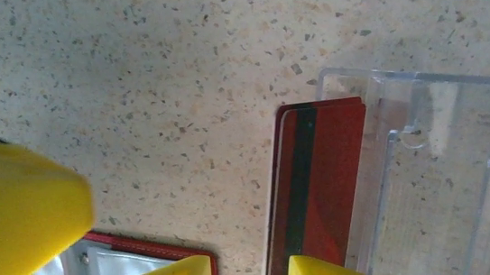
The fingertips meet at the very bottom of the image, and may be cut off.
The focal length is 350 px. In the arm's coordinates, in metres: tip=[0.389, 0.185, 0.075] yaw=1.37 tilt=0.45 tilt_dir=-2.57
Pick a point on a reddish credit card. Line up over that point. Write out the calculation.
Reddish credit card: pixel (318, 133)
Where the gripper would land: (263, 250)
Error right in the image ≈ 0.014 m
Error up in the image ≈ 0.035 m
Image right, in the arm's axes = (cos(yaw), sin(yaw)) = (cos(1.37), sin(1.37)) = (0.199, 0.980)
Image up, in the arm's axes = (-sin(yaw), cos(yaw)) = (-0.980, 0.199)
Move = error right × image right + error up × image up = 0.014 × (0.199, 0.980) + 0.035 × (-0.980, 0.199) = (-0.032, 0.021) m
Goal = tip + move = (0.389, 0.185) + (-0.032, 0.021) = (0.357, 0.206) m
Length of the move = √((-0.032)² + 0.021²) = 0.038 m
Lined up already (within 0.02 m)? 0.038 ≥ 0.02, so no
